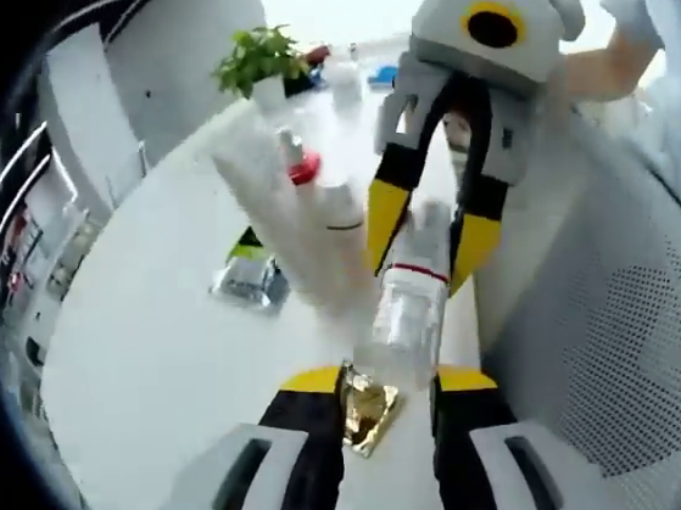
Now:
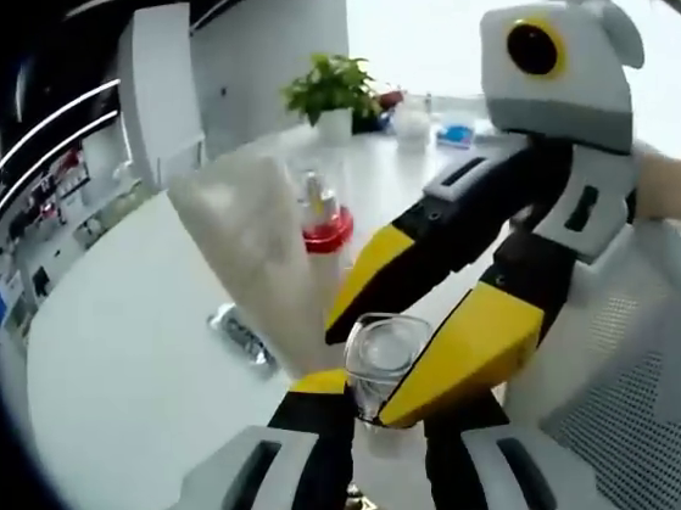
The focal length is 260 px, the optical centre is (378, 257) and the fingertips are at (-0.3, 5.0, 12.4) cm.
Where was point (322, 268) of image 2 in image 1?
[305, 194]
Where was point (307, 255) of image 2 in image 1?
[295, 187]
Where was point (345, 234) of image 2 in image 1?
[315, 169]
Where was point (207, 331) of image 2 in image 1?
[210, 298]
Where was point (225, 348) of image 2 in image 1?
[230, 306]
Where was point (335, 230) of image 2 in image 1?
[307, 166]
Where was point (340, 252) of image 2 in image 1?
[314, 182]
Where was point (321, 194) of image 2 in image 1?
[292, 141]
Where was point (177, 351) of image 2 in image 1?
[188, 326]
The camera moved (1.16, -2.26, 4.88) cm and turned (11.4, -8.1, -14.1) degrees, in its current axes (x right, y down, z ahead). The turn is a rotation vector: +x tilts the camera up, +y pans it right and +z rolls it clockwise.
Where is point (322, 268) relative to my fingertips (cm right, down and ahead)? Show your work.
In image 1: (305, 194)
Lens distortion: small
With the camera's turn undone = (305, 194) rotated by (-11.4, 8.1, 14.1) degrees = (355, 237)
Shift in x = 355 - 322 = 33 px
Pixels from centre = 355 - 378 = -23 px
Depth = (focal length * move right - pixels from centre * move ahead) / shift = (260 * 1.16 - (-23) * 4.88) / 33 = (301.6 - (-112.24)) / 33 = 413.84 / 33 = 12.5 cm
Right of the camera = (x - centre x) * depth / focal length = (322 - 378) * 12.5 / 260 = -2.7 cm
Down from the camera = (y - centre y) * depth / focal length = (268 - 257) * 12.5 / 260 = 0.5 cm
Offset = (right, down, depth) - fingertips = (-2.7, 0.5, 12.5) - (-0.3, 5.0, 12.4) = (-2.4, -4.5, 0.1) cm
Between the fingers? no
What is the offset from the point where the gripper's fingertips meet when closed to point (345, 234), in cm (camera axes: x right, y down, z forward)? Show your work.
In image 1: (315, 169)
Lens distortion: too large to triangulate
Estimated depth: about 14.5 cm
Right of the camera = (x - centre x) * depth / focal length = (345 - 378) * 14.5 / 260 = -1.8 cm
Down from the camera = (y - centre y) * depth / focal length = (234 - 257) * 14.5 / 260 = -1.3 cm
Offset = (right, down, depth) - fingertips = (-1.8, -1.3, 14.5) - (-0.3, 5.0, 12.4) = (-1.5, -6.3, 2.1) cm
Between the fingers? no
